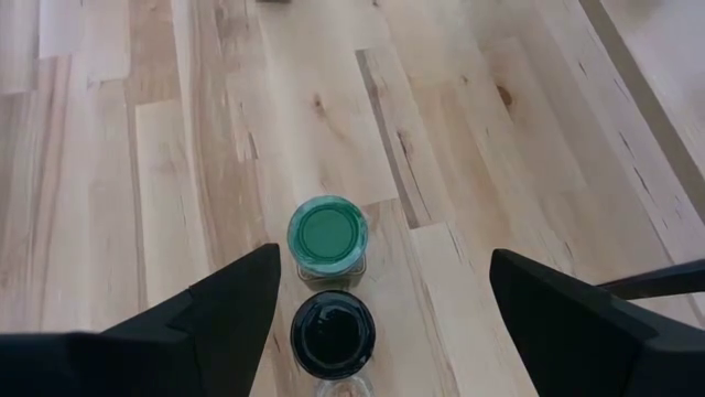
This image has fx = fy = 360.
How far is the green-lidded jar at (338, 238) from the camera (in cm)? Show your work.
True span ≈ 4.4 cm
Edges: (288, 238), (368, 238)
Span in the image = 368 - 288 = 80 px
Depth = focal length * true span / span in the image = 360 * 4.4 / 80 = 19.8 cm
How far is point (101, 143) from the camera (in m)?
0.326
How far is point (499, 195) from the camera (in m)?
0.325
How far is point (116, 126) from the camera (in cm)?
33.2
